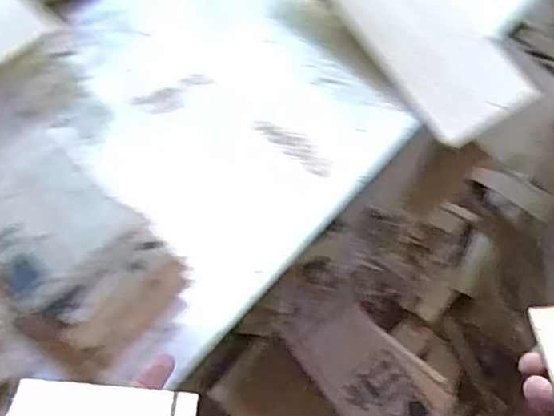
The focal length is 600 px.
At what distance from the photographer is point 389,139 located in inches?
24.02

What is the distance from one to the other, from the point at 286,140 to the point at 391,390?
1.384 ft

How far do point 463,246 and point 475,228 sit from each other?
0.04 m

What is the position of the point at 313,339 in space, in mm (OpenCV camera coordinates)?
(56, 197, 893)

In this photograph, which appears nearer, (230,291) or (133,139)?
(230,291)

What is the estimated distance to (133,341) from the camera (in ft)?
1.68

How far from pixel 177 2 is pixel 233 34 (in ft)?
0.23

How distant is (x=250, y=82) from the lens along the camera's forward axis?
2.233ft

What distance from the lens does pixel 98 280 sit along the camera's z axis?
45.4 centimetres

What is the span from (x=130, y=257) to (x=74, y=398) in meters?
0.13

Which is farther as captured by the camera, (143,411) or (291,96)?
(291,96)

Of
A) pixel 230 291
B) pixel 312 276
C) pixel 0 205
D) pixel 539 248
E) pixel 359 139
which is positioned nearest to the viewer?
pixel 0 205

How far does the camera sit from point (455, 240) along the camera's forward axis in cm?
119.4

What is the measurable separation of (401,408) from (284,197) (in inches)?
16.30

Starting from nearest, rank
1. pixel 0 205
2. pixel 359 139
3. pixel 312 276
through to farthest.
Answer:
pixel 0 205, pixel 359 139, pixel 312 276

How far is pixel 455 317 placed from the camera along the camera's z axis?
1201 millimetres

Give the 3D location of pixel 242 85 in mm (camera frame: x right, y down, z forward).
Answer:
(-30, -125, 679)

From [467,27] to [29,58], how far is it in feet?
1.45

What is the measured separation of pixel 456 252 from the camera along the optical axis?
1.20 meters

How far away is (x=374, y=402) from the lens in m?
0.84

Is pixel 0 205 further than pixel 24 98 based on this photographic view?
No

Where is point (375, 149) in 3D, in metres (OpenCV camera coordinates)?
(0.101, -0.057, 0.606)

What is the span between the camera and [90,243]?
0.46 m
